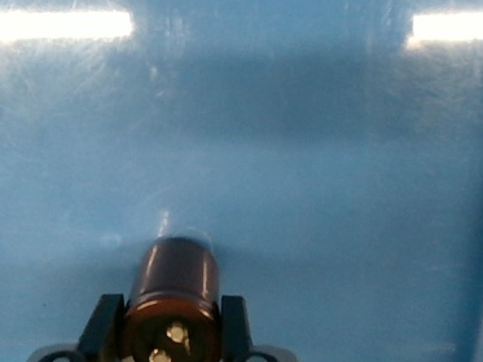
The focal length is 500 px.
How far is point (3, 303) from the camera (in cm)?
18.9
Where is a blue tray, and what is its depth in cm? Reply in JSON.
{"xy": [43, 162], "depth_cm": 17.9}
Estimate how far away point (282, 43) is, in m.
0.172
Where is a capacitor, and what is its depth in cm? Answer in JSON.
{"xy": [172, 291], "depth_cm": 14.4}
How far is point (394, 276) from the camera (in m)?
0.188
